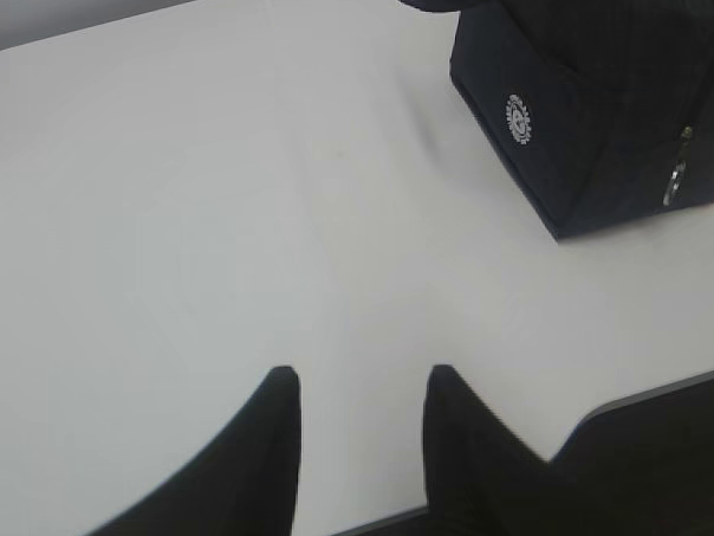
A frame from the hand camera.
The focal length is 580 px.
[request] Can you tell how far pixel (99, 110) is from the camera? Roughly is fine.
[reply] About 546 millimeters.
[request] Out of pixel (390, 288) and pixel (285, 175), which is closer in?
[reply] Pixel (390, 288) is the nearer one.
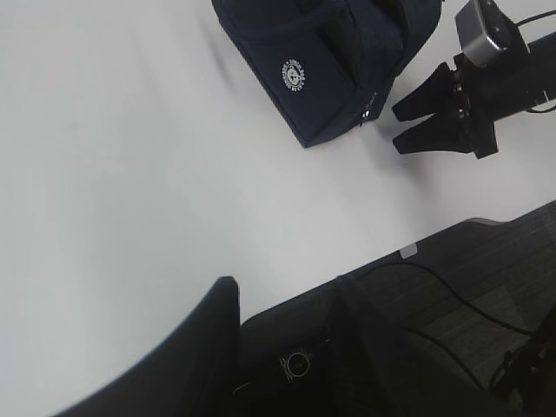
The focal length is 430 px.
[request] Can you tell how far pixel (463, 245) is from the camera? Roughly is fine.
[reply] About 1522 millimeters.
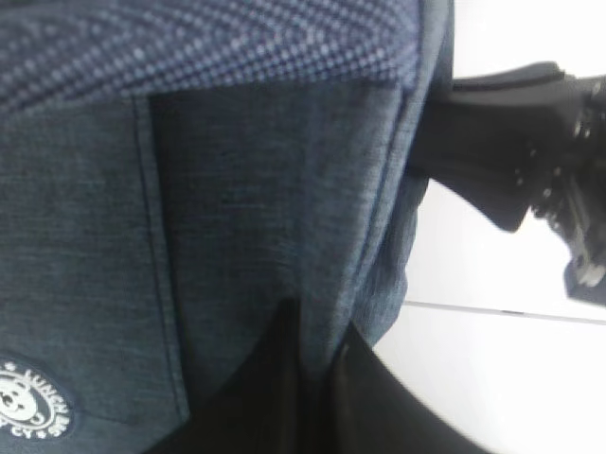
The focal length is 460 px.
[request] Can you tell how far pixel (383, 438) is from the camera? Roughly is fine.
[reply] About 64 millimeters.
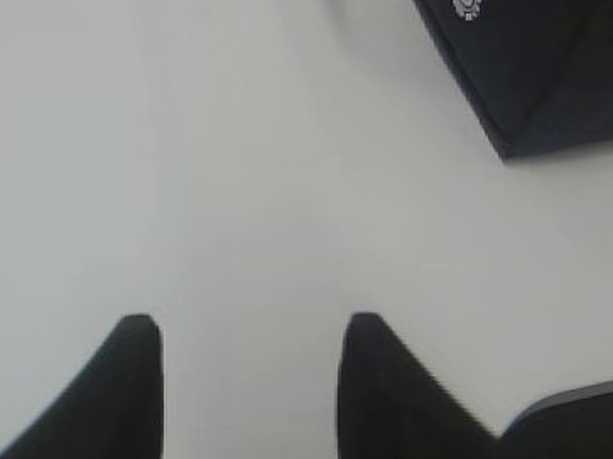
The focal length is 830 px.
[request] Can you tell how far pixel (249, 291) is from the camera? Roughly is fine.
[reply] About 385 millimeters.
